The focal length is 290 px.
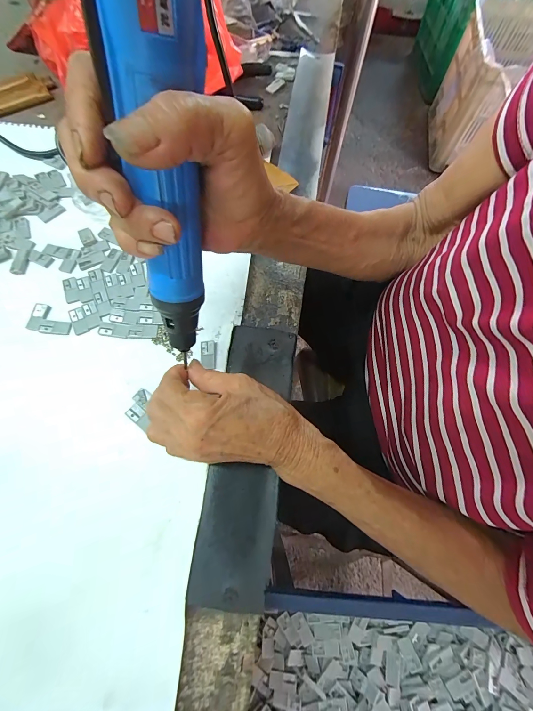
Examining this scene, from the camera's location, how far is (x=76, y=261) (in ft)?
1.025

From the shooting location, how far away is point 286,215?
187 mm

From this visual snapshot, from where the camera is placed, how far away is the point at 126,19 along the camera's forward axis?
0.325ft

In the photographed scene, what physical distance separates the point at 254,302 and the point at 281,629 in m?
0.347

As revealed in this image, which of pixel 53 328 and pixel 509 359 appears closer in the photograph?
pixel 509 359

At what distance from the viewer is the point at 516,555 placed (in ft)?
0.607

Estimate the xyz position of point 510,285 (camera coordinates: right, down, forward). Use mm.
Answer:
(147, -42, 176)

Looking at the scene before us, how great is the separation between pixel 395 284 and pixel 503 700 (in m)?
0.421

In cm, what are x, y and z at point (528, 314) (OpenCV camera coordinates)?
(14.7, -2.3, 16.4)

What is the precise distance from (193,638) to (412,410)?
0.232 meters

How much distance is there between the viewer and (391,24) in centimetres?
161.6

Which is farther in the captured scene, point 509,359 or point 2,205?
point 2,205

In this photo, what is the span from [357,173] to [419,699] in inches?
59.29

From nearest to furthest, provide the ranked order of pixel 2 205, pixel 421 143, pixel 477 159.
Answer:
1. pixel 477 159
2. pixel 2 205
3. pixel 421 143

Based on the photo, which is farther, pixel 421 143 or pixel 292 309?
pixel 421 143

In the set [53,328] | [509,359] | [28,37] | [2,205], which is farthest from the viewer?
[28,37]

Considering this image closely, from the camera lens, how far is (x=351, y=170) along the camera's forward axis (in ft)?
4.112

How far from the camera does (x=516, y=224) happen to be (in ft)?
0.554

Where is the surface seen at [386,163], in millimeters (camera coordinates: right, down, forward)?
(540, -864, 1315)

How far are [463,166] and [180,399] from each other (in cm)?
26.4

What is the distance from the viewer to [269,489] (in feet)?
0.726

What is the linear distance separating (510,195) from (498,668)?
43.4cm

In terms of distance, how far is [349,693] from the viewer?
0.293 meters
